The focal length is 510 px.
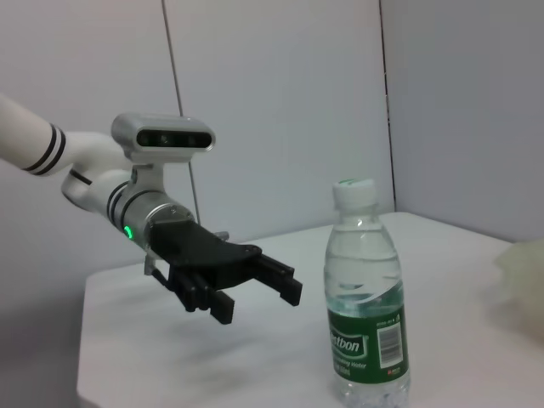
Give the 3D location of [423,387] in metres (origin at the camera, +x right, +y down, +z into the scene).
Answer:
(0.121, 0.152, 0.432)

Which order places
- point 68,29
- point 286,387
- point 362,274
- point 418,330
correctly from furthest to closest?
point 68,29 → point 418,330 → point 286,387 → point 362,274

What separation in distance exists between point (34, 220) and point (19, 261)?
0.223ft

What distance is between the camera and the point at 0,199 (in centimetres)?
78.8

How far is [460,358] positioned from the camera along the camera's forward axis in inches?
18.49

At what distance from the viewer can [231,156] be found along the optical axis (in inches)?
36.04

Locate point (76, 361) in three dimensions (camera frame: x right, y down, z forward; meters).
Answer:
(-0.336, 0.262, 0.869)

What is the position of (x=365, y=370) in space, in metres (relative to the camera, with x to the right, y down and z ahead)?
(0.065, 0.123, 0.384)

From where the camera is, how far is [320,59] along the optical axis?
0.947 metres

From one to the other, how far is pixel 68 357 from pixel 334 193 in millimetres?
675

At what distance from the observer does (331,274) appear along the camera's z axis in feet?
1.274

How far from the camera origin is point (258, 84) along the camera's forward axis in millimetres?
913

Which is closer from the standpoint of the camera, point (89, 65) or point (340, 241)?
point (340, 241)

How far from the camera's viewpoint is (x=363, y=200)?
37.2 centimetres

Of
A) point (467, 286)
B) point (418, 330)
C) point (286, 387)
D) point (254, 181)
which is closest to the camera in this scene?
point (286, 387)

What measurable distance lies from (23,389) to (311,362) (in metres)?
0.591

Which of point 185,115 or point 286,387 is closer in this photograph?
point 286,387

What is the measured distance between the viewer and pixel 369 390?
0.387 metres

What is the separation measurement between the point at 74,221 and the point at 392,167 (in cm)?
60.4

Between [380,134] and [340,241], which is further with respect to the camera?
[380,134]

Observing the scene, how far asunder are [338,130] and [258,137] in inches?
6.37

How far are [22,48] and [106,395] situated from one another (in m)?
0.550

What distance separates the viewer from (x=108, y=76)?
82.1cm
